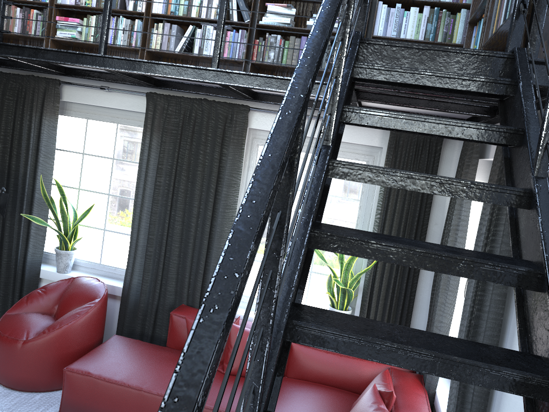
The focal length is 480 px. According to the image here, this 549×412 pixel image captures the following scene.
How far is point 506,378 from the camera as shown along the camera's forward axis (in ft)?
3.10

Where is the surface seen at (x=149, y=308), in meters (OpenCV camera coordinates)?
(-1.11, 1.09, 4.25)

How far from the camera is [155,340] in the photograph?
4249 millimetres

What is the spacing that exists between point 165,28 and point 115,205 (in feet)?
5.61

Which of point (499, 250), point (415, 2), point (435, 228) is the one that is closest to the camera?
point (499, 250)

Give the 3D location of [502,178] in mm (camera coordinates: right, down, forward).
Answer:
(1058, -40, 2204)

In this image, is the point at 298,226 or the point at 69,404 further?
the point at 69,404

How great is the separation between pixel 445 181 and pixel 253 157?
2974 mm

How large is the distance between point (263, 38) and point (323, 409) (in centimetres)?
274

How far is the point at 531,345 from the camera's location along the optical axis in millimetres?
1091

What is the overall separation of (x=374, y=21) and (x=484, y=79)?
83.3 inches

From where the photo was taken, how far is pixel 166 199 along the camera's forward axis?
416 centimetres

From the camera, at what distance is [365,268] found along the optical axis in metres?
3.91

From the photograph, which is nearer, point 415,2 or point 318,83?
point 318,83

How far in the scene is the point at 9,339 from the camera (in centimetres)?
353

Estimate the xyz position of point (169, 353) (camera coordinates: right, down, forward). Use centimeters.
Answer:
(-82, 130, 369)

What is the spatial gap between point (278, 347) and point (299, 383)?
2.84 meters

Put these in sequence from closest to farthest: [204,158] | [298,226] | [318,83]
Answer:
[298,226]
[318,83]
[204,158]

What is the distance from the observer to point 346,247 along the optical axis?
118 centimetres

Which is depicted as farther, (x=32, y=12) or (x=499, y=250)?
(x=32, y=12)

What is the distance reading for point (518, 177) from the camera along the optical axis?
4.59ft

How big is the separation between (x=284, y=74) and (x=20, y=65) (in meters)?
2.50

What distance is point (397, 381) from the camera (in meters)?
3.29
